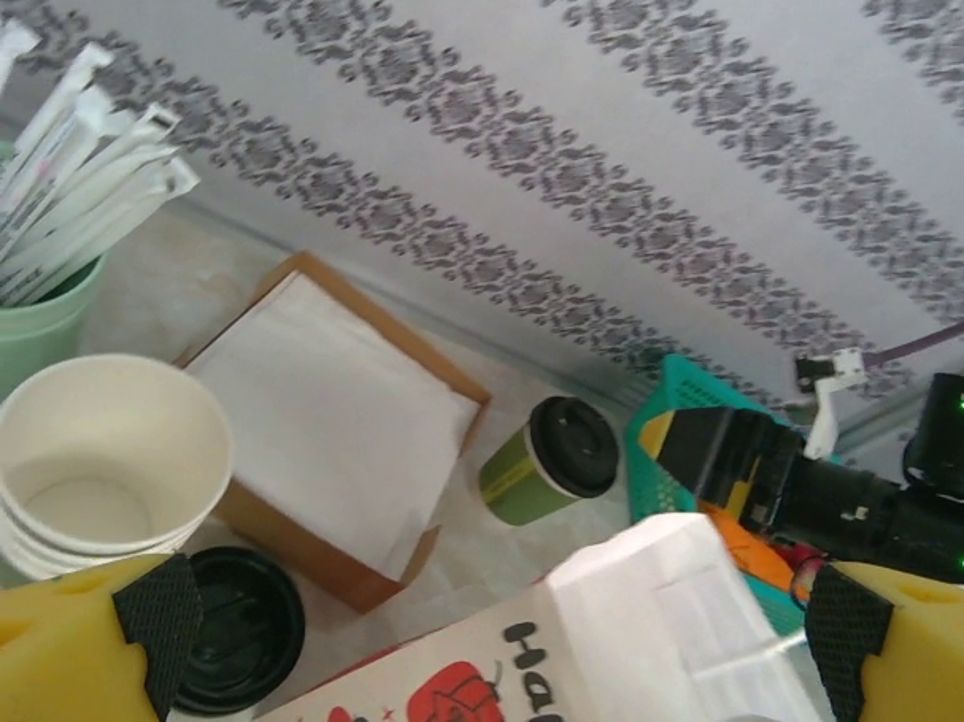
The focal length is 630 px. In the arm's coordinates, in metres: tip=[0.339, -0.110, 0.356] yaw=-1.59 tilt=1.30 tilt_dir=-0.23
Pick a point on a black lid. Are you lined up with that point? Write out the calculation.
Black lid: at (574, 440)
Where the gripper would land if lowered vertically: below the image
Error right in the image: about 0.230 m
Error up in the image: about 0.257 m
Image right, in the arm's axes = (cos(yaw), sin(yaw)) = (cos(-1.59), sin(-1.59)) = (-0.019, -1.000)
Image up, in the arm's axes = (-sin(yaw), cos(yaw)) = (1.000, -0.019)
Move = error right * image right + error up * image up = 0.230 * (-0.019, -1.000) + 0.257 * (1.000, -0.019) = (0.253, -0.235) m
Target = tip + move = (0.339, -0.110) + (0.253, -0.235) = (0.592, -0.345) m
Length of the move = sqrt(0.253^2 + (-0.235)^2) = 0.345 m
Lined up (within 0.02 m)? 0.345 >= 0.02, so no
